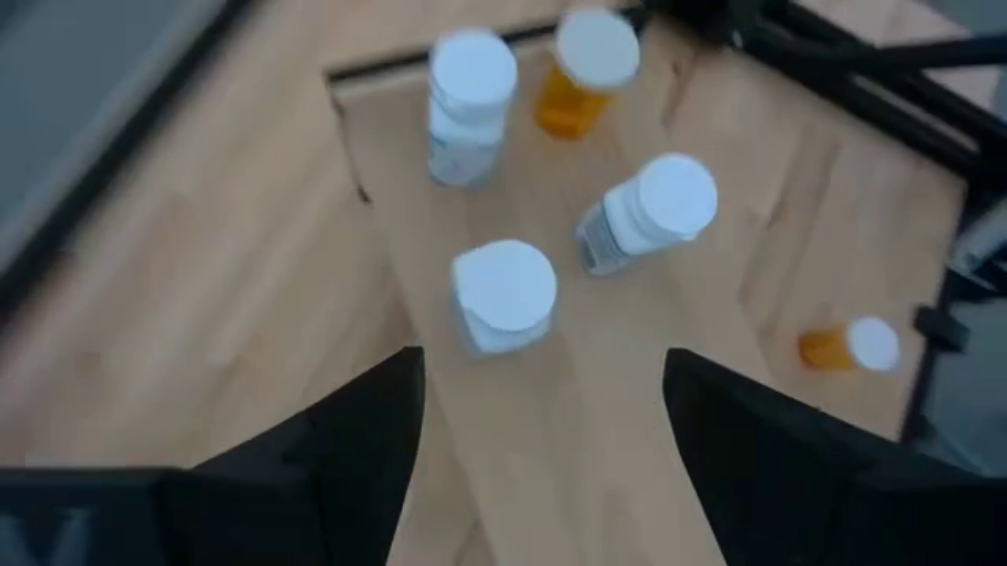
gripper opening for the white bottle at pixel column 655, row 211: 0.04 m.
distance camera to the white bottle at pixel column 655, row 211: 0.23 m.
